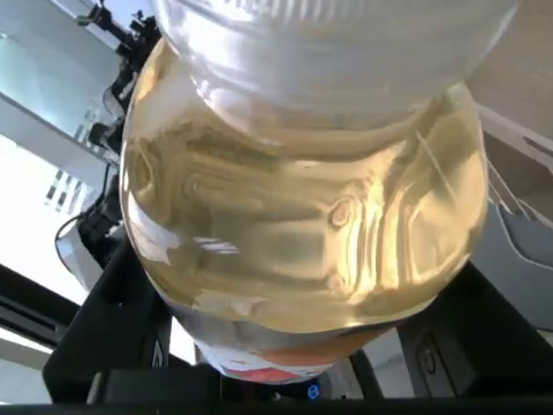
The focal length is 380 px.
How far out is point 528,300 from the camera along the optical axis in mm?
1026

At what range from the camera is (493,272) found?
112.1cm

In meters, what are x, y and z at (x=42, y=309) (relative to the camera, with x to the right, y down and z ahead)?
(-0.180, 0.078, 0.271)

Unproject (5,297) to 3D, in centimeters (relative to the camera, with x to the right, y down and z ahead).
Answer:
(-20.0, 6.7, 25.7)

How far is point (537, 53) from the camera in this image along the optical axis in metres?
0.581

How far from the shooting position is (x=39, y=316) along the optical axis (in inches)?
10.60

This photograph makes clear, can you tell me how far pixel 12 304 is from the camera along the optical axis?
0.852 feet

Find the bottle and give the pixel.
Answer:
(311, 231)

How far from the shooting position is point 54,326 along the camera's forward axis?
0.277 meters

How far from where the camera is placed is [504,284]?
3.560ft

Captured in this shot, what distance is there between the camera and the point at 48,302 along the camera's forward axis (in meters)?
0.277
